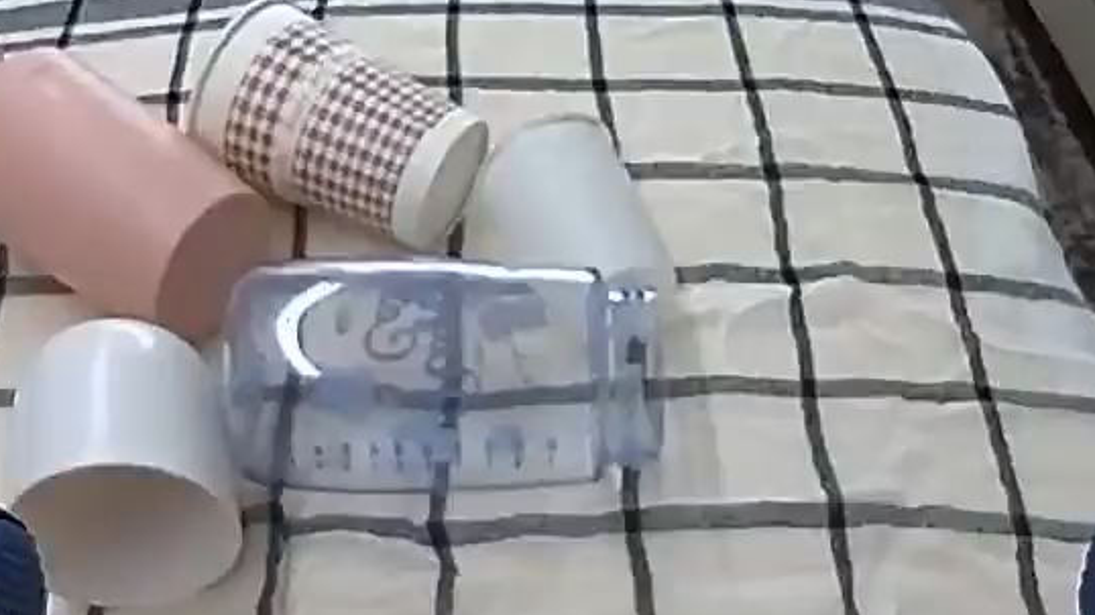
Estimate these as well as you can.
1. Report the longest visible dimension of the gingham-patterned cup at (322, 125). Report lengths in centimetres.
10.5 centimetres
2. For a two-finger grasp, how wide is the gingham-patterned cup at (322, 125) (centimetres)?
5.7 centimetres
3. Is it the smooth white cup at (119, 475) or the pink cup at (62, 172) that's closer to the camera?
the smooth white cup
